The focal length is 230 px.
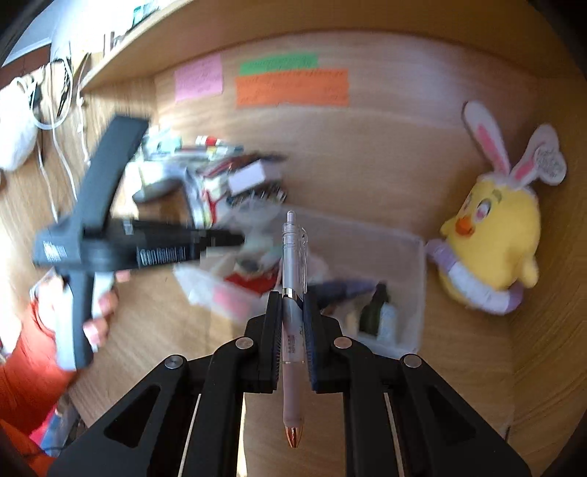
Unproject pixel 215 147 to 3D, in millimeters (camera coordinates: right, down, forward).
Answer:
(-140, -181, 384)

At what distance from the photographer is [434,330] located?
0.219 m

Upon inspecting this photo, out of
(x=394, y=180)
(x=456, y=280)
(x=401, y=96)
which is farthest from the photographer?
(x=394, y=180)

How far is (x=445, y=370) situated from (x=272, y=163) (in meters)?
0.398

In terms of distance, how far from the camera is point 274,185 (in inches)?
15.48

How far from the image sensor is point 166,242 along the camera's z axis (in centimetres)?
12.6

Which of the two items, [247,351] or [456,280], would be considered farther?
[456,280]

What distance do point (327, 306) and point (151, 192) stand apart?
305 mm

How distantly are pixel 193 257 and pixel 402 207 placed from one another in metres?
0.331

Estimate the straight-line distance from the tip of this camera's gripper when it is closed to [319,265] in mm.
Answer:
170

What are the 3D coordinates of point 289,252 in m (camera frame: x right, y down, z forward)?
(0.000, 0.005, 0.131)

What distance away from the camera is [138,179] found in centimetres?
33.1

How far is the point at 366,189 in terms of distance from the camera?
0.357m

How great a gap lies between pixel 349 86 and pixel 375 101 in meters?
0.044

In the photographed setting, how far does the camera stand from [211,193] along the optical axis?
1.213 ft

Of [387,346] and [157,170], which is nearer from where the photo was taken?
[387,346]

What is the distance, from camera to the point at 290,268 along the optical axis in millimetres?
129

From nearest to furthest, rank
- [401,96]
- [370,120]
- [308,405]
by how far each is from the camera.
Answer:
[308,405] → [401,96] → [370,120]

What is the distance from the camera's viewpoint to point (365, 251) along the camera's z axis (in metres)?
0.289

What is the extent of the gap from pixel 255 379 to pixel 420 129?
0.353 metres

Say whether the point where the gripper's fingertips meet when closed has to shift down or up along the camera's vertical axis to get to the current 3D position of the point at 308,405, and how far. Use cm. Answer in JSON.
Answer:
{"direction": "down", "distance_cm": 11.3}

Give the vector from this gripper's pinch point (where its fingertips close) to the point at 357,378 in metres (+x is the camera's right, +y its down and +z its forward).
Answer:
(0.020, 0.006, -0.070)

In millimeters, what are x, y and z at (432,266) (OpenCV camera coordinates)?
(223, 37, 303)

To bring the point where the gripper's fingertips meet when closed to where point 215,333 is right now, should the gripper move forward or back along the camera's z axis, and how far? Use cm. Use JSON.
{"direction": "forward", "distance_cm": 10.8}

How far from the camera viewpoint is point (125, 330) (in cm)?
22.8

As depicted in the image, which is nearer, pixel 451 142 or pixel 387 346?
pixel 387 346

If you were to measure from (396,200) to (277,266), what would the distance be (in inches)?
8.77
